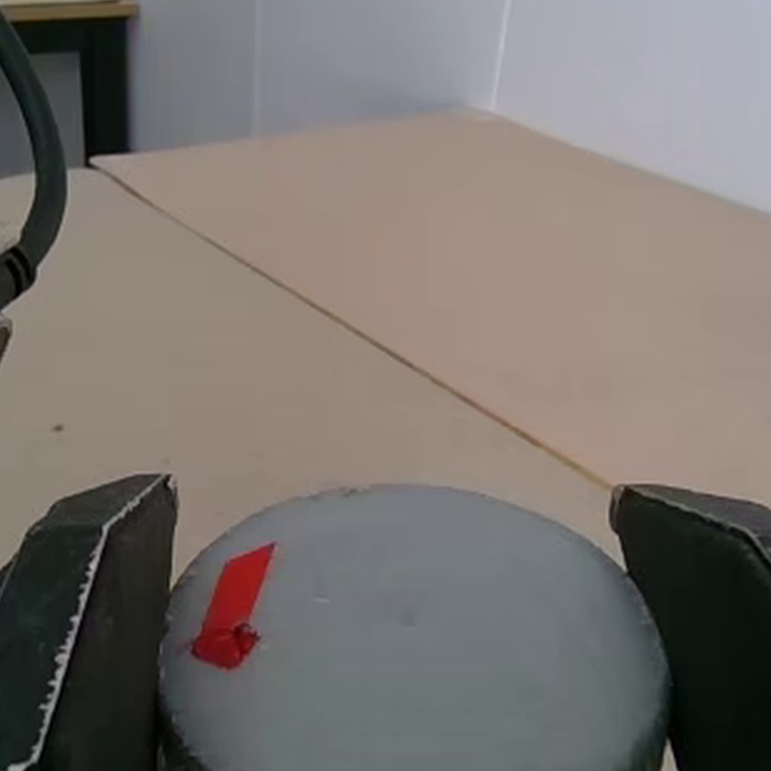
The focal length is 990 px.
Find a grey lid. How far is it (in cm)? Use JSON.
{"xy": [447, 694], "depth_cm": 8.0}
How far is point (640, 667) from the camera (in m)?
0.083
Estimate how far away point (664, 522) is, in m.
0.091
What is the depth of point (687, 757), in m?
0.086
